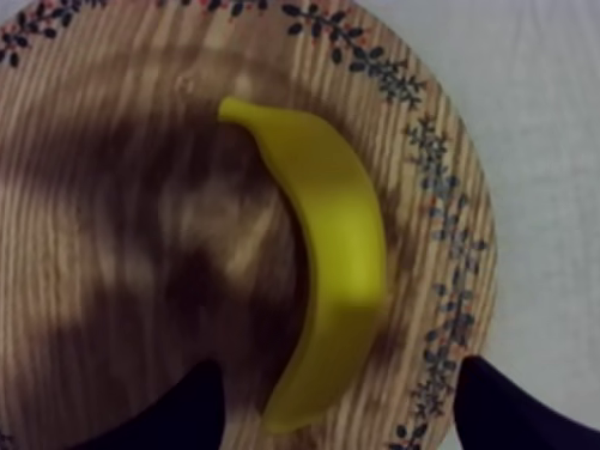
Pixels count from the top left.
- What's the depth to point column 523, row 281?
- 23.2 centimetres
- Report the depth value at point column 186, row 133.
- 21.3 centimetres
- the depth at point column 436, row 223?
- 21.8 centimetres
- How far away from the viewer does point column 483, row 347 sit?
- 21.8 centimetres
